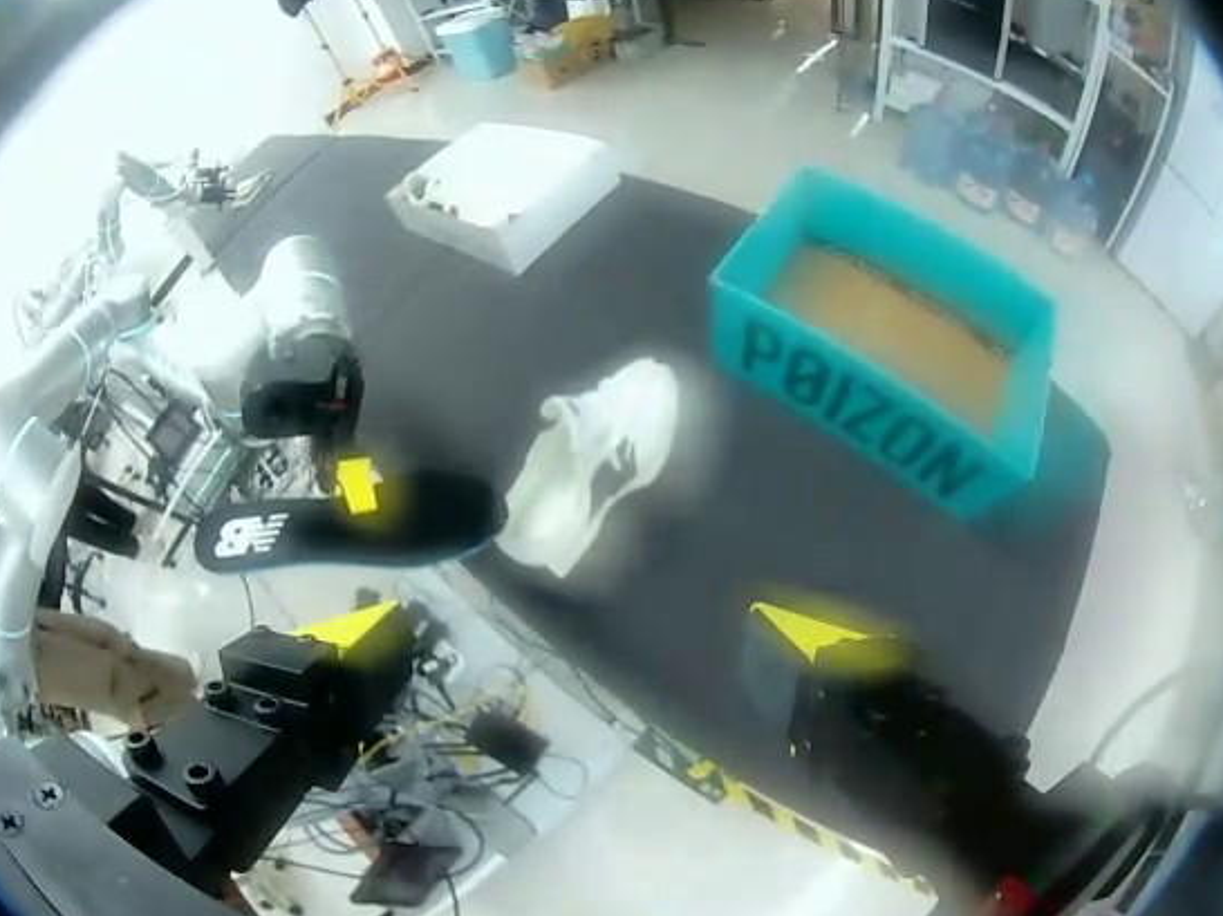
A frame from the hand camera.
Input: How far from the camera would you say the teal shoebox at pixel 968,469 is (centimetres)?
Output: 36.6 cm.
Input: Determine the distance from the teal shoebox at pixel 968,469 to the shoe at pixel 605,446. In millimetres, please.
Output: 394 mm.
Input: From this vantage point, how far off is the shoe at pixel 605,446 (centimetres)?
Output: 49.2 cm.
